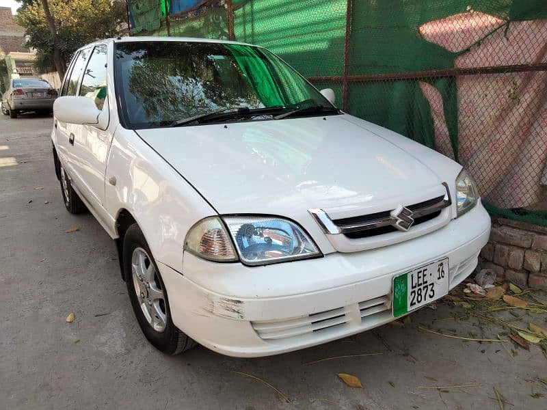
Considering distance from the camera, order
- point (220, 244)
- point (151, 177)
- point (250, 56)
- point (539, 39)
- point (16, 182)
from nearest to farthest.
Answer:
point (220, 244) < point (151, 177) < point (539, 39) < point (250, 56) < point (16, 182)

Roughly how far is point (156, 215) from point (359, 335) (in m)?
1.34

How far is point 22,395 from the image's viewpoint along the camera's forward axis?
2.06 m

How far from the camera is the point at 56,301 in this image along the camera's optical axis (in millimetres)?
2895

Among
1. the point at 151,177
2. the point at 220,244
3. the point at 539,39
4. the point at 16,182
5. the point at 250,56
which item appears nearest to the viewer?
the point at 220,244

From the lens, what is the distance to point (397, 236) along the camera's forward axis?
1908mm

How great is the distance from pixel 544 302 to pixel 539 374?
2.62ft

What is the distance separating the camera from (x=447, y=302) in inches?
110

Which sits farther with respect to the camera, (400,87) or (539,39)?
(400,87)

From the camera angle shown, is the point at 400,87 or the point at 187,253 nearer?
the point at 187,253

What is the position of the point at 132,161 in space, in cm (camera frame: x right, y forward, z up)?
(-73, 223, 23)

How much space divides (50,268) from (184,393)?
1948mm

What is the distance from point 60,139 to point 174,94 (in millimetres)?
1917

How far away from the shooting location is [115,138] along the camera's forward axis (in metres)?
2.45

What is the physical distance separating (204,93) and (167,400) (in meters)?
1.85

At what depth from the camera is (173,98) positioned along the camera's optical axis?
106 inches

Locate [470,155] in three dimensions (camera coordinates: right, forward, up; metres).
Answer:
(1.50, 3.26, 0.38)

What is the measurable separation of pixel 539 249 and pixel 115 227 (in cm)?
274

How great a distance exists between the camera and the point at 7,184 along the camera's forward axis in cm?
609

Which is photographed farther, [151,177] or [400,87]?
[400,87]

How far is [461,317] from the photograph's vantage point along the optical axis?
2.63m

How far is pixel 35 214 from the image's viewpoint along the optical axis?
15.5ft

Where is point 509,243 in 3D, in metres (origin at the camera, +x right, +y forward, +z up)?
(1.64, 2.97, -0.27)
